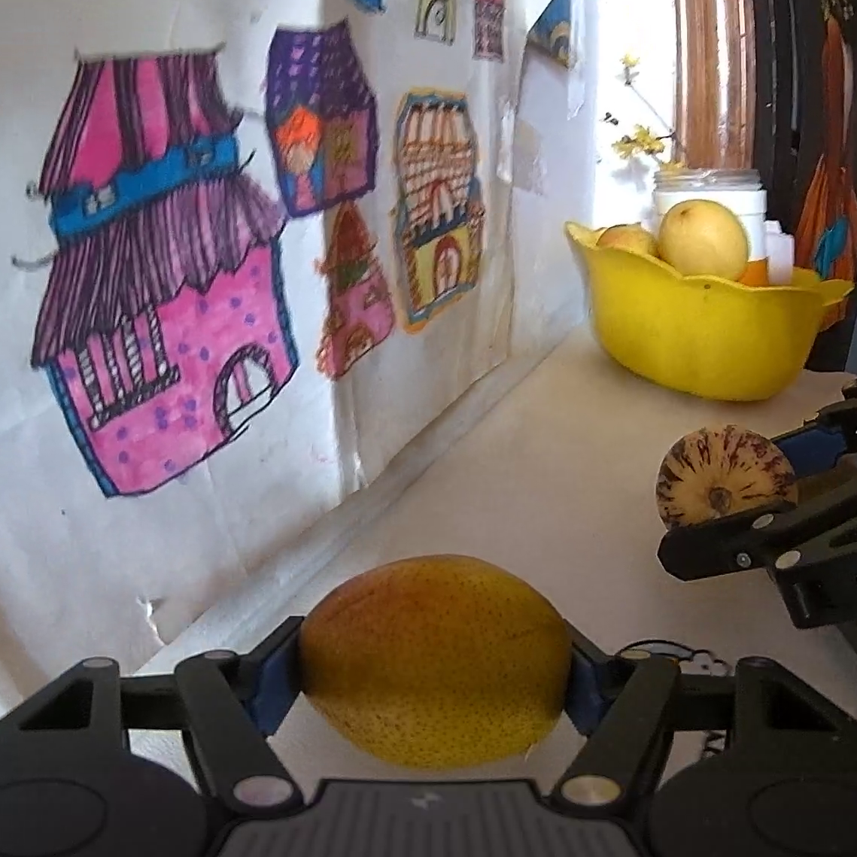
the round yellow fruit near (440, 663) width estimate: 5.9 cm
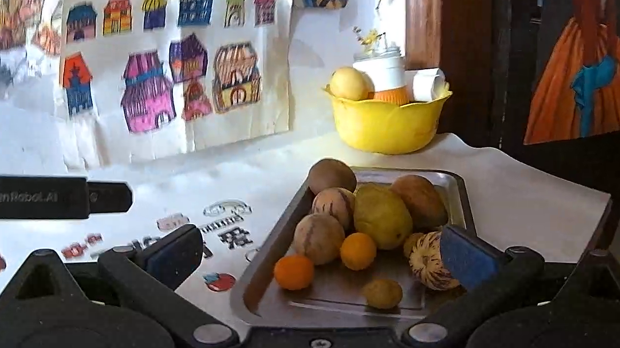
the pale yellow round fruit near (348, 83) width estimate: 5.6 cm
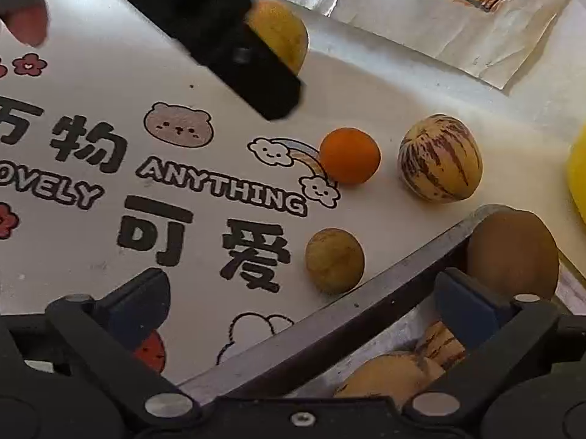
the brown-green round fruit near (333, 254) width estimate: 2.6 cm
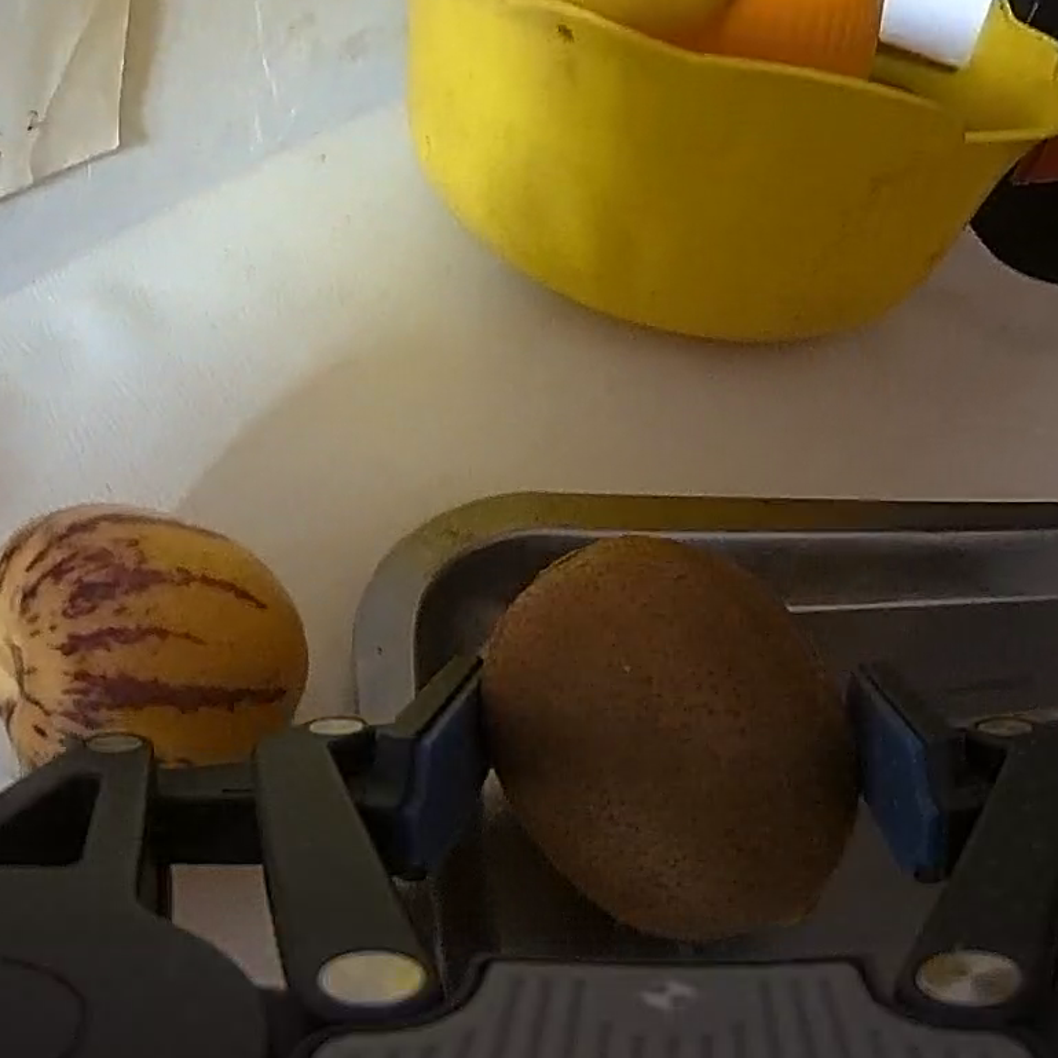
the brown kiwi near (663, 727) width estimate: 4.5 cm
